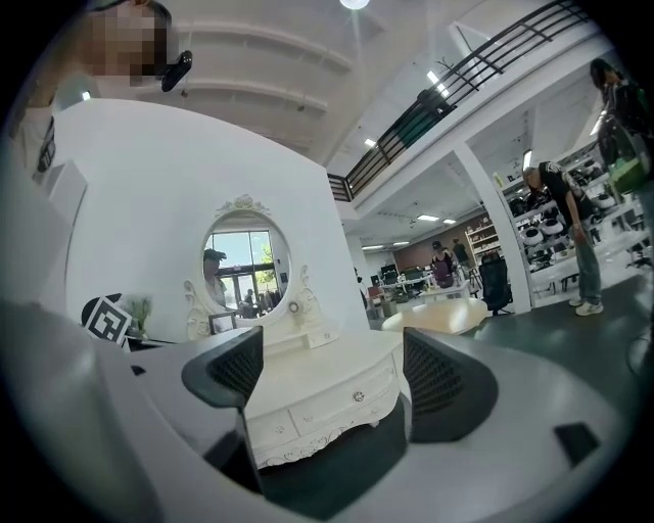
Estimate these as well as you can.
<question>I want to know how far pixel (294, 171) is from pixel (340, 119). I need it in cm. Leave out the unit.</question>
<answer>382.9</answer>
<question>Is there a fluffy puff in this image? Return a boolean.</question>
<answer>false</answer>
